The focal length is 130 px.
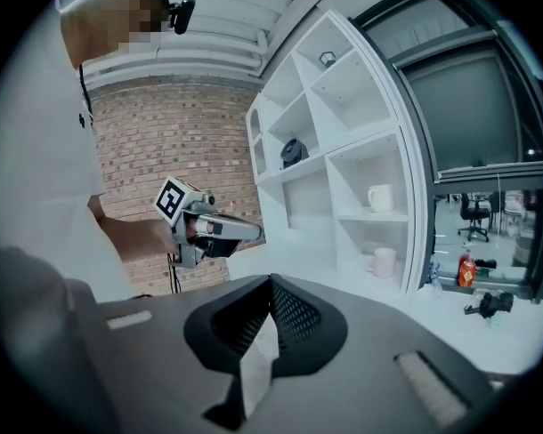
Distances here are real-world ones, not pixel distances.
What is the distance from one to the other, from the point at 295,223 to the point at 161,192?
1074 millimetres

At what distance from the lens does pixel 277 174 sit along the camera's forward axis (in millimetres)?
823

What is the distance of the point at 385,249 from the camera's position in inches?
16.62

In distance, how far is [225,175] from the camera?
43.47 inches

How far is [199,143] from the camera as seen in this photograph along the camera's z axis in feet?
3.210

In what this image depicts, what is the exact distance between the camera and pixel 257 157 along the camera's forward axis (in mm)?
1030

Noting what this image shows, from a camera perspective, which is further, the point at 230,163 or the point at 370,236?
the point at 230,163

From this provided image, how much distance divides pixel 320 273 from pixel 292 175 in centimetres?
65.4

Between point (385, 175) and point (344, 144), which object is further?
point (385, 175)

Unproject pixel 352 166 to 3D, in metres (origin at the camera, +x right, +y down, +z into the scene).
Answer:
(0.386, -0.236, 0.556)

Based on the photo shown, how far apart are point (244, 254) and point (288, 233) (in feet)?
1.487

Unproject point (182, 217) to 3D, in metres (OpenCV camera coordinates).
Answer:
(-0.138, 0.002, 0.188)

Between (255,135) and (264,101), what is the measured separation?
280 millimetres

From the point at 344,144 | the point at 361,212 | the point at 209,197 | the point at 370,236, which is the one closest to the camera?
the point at 209,197

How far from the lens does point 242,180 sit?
1.180m

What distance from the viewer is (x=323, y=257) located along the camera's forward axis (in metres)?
0.705

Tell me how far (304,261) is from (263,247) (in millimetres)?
434

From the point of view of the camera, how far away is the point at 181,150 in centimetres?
91.0

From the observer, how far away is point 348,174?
1.765 feet

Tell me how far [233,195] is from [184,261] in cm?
98.6

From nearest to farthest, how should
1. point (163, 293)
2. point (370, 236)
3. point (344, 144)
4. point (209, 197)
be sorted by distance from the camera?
point (209, 197) → point (344, 144) → point (370, 236) → point (163, 293)

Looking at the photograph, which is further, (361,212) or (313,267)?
(313,267)

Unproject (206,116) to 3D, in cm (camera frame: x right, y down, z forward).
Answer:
(-60.0, -90.9, 97.8)
